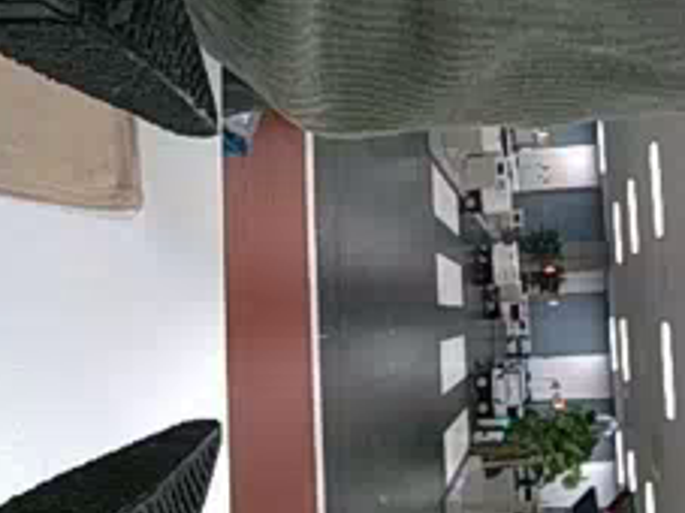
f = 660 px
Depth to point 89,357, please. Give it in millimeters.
Roughly 460 millimeters
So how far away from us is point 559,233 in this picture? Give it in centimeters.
Roughly 915.8 centimeters
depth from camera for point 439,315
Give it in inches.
Roughly 264.6 inches
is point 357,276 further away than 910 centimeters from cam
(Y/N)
N
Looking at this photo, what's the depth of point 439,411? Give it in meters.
Roughly 6.376 meters
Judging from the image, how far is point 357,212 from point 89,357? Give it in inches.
Roughly 144.7 inches
